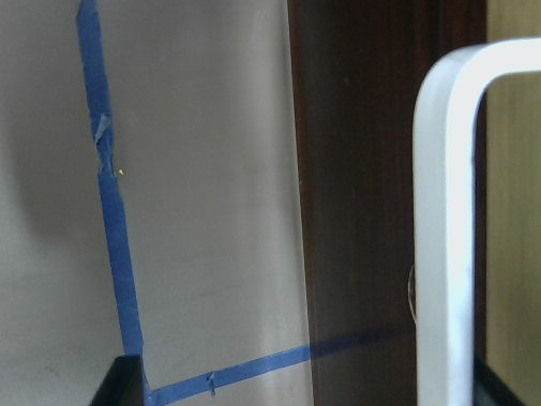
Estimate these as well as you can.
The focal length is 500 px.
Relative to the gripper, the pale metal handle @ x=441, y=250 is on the right.
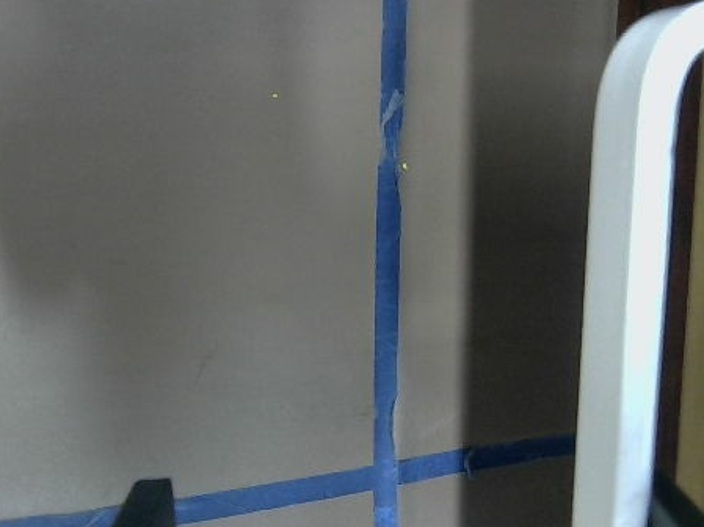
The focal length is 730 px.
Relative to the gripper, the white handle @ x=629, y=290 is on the right.
